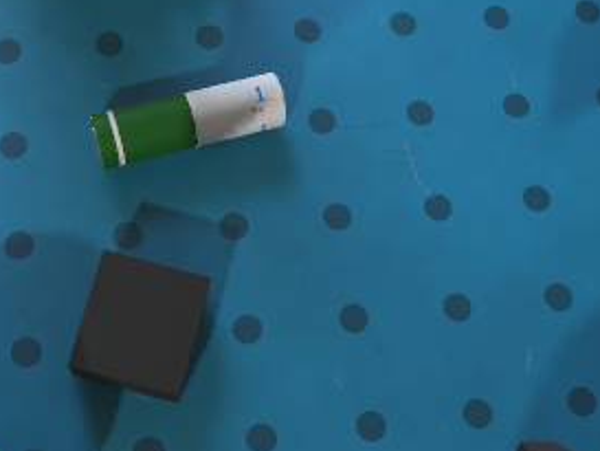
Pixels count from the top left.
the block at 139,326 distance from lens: 19.9 cm
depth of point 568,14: 26.5 cm
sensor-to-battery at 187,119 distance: 22.0 cm
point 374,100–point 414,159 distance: 2.0 cm
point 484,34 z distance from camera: 25.8 cm
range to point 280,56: 24.6 cm
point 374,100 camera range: 24.6 cm
